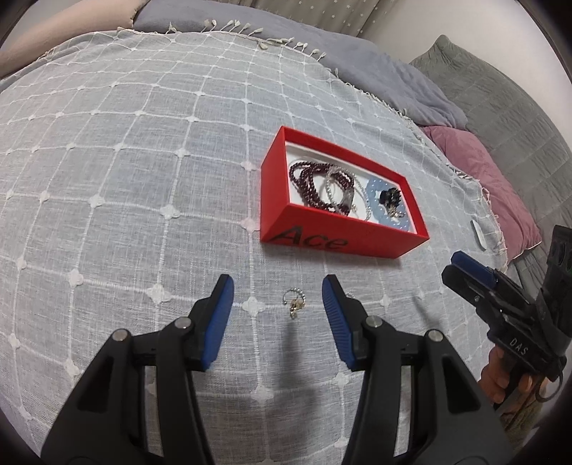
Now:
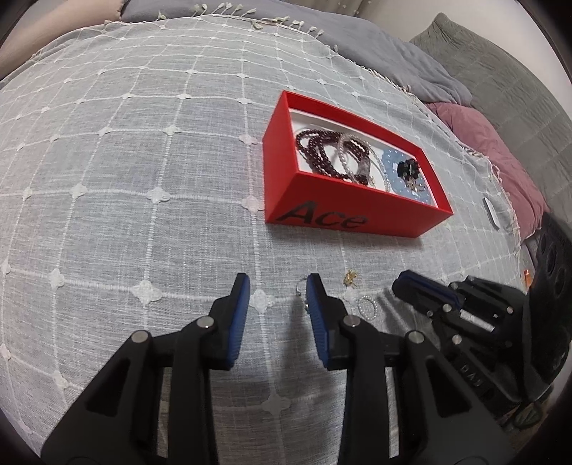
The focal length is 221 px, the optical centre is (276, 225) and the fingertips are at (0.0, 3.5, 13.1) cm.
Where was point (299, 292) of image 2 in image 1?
[285, 301]
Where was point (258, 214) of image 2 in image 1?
[254, 234]
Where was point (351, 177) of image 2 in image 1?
[334, 206]
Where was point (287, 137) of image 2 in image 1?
[282, 170]
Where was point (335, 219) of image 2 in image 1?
[319, 241]
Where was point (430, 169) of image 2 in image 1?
[412, 197]
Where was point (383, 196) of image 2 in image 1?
[361, 225]
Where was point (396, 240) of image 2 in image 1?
[375, 260]
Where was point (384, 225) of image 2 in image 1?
[363, 248]
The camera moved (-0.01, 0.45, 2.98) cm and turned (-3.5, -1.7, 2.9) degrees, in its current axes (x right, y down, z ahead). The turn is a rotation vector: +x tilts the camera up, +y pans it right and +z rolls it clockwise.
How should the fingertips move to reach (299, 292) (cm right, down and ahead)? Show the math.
In image 1: (285, 301)
Lens distortion: small
Corrected for the turn = (285, 301) rotated by (3.5, 1.7, -2.9) degrees = (295, 286)
Parallax in y = 286 − 292 = -6 px, too small to triangulate
Depth by eye ≈ 14.5 cm
Right of the camera = (x − centre x) × depth / focal length = (299 − 276) × 14.5 / 221 = 1.5 cm
Down from the camera = (y − centre y) × depth / focal length = (292 − 225) × 14.5 / 221 = 4.4 cm
From the fingertips = (right, down, depth) − fingertips = (1.5, 4.4, 14.5) − (0.0, 3.5, 13.1) = (1.5, 0.9, 1.4) cm
Between the fingers? maybe
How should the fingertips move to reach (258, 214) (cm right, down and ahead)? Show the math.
In image 1: (254, 234)
Lens distortion: small
Corrected for the turn = (254, 234) rotated by (3.5, 1.7, -2.9) degrees = (261, 221)
Parallax in y = 221 − 214 = 7 px, too small to triangulate
Depth by eye ≈ 16.2 cm
Right of the camera = (x − centre x) × depth / focal length = (258 − 276) × 16.2 / 221 = -1.3 cm
Down from the camera = (y − centre y) × depth / focal length = (214 − 225) × 16.2 / 221 = -0.8 cm
From the fingertips = (right, down, depth) − fingertips = (-1.3, -0.8, 16.2) − (0.0, 3.5, 13.1) = (-1.3, -4.3, 3.1) cm
Between the fingers? no
